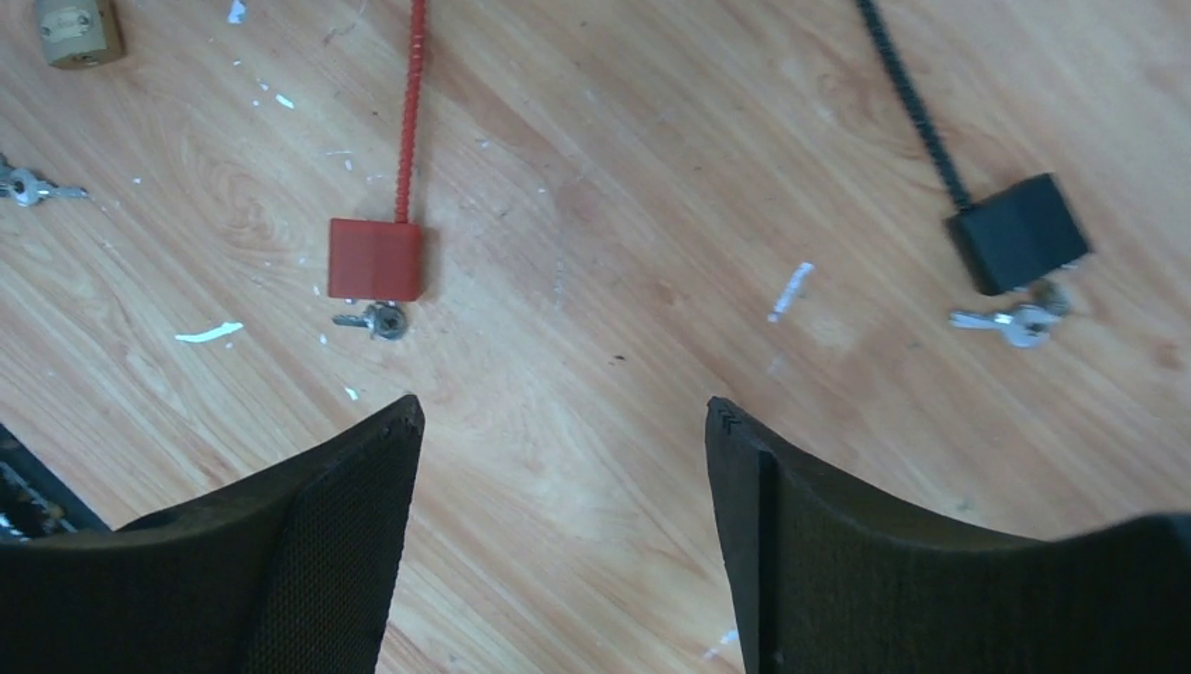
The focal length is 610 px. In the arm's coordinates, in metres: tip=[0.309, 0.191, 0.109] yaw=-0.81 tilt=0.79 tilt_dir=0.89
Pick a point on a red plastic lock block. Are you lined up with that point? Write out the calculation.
Red plastic lock block: pixel (374, 270)
Going straight down, the gripper lands at: (606, 362)
Error right in the image ≈ -0.088 m
Error up in the image ≈ 0.037 m
Image right, in the arm's axes = (cos(yaw), sin(yaw)) = (cos(-0.81), sin(-0.81)) = (0.689, -0.724)
Image up, in the arm's axes = (-sin(yaw), cos(yaw)) = (0.724, 0.689)
Move = error right * image right + error up * image up = -0.088 * (0.689, -0.724) + 0.037 * (0.724, 0.689) = (-0.034, 0.089) m
New position = tip + move = (0.309, 0.191) + (-0.034, 0.089) = (0.275, 0.280) m
Length of the move = sqrt((-0.034)^2 + 0.089^2) = 0.095 m
Lined up (within 0.02 m)? 0.095 >= 0.02, so no
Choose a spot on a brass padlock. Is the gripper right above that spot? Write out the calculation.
Brass padlock: pixel (68, 52)
Going straight down, the gripper lands at: (606, 362)
Error right in the image ≈ -0.225 m
Error up in the image ≈ 0.127 m
Image right, in the arm's axes = (cos(yaw), sin(yaw)) = (cos(-0.81), sin(-0.81)) = (0.689, -0.724)
Image up, in the arm's axes = (-sin(yaw), cos(yaw)) = (0.724, 0.689)
Move = error right * image right + error up * image up = -0.225 * (0.689, -0.724) + 0.127 * (0.724, 0.689) = (-0.063, 0.250) m
New position = tip + move = (0.309, 0.191) + (-0.063, 0.250) = (0.246, 0.441) m
Length of the move = sqrt((-0.063)^2 + 0.250^2) = 0.258 m
Lined up (within 0.02 m)? 0.258 >= 0.02, so no
